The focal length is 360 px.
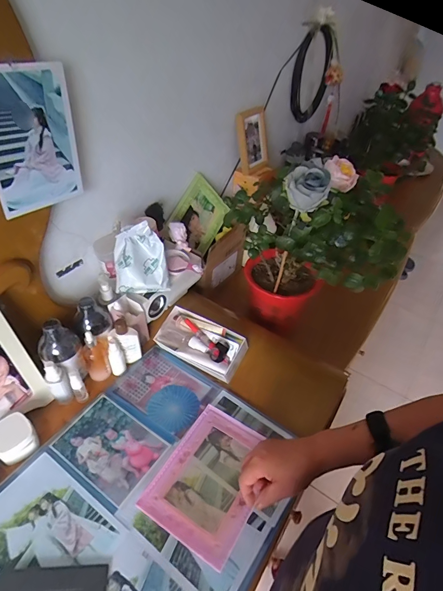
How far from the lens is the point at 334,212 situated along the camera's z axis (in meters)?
0.626

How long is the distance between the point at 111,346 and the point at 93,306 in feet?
0.283

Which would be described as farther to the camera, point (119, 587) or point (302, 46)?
point (302, 46)

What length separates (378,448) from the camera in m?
0.430

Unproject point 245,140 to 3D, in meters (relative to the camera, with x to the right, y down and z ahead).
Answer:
(0.073, -0.470, 1.079)

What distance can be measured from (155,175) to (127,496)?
103.8 cm

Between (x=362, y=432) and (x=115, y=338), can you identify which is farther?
(x=115, y=338)

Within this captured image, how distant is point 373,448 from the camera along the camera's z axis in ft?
1.425

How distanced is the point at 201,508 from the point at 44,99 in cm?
68.9

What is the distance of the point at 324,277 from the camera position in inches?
31.12

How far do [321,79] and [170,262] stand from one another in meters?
1.191

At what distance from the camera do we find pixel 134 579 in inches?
19.81

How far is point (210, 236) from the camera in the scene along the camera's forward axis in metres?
1.042

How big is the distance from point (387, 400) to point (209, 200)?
1198mm

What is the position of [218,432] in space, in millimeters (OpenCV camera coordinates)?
(-6, 252, 658)

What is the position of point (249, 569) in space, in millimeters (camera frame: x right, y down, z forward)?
(41, 401, 521)

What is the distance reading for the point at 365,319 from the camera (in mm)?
918

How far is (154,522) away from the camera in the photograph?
1.793ft

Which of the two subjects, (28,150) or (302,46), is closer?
(28,150)

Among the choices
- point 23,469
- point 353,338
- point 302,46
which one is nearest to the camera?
point 23,469

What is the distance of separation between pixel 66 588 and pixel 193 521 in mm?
188

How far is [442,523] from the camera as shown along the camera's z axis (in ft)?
0.651

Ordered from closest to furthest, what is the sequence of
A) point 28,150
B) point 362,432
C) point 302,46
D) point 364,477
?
point 364,477
point 362,432
point 28,150
point 302,46
